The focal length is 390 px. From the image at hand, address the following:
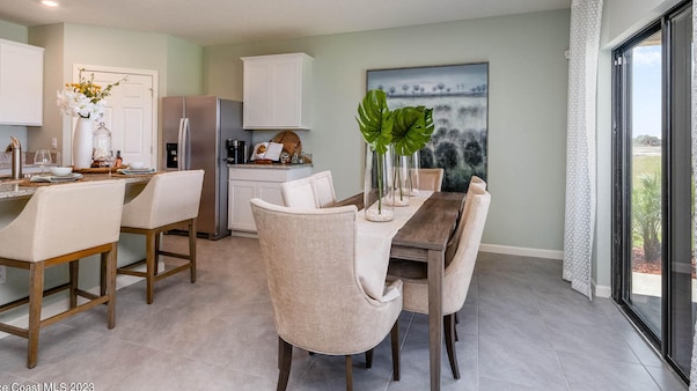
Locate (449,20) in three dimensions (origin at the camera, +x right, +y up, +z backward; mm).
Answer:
(1160, 2011, -4499)

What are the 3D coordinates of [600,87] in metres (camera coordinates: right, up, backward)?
(1.95, 0.84, -3.05)

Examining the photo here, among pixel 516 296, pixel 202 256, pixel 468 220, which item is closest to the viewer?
pixel 468 220

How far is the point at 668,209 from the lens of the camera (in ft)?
7.07

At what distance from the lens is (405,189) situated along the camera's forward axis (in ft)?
9.03

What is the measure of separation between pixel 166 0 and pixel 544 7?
390cm

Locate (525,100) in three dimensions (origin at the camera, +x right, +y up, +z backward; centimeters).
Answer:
(194, 105, -432)

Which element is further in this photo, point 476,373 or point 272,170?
point 272,170

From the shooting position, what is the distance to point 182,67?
5.41 meters

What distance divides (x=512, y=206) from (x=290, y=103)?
2.98m

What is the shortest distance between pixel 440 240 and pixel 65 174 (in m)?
2.37

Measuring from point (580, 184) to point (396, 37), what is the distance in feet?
9.00

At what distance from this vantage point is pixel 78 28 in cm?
474

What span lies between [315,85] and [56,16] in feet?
10.1

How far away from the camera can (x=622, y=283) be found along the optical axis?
295cm

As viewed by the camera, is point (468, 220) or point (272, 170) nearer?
point (468, 220)

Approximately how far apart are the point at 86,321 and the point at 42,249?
0.81 m

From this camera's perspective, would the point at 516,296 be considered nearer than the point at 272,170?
Yes

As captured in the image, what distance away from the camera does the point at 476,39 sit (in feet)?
14.6

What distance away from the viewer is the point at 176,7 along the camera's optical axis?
13.7ft

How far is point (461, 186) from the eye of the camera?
4.54m

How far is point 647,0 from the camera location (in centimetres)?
225

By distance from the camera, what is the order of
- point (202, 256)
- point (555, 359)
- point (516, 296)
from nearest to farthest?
point (555, 359)
point (516, 296)
point (202, 256)
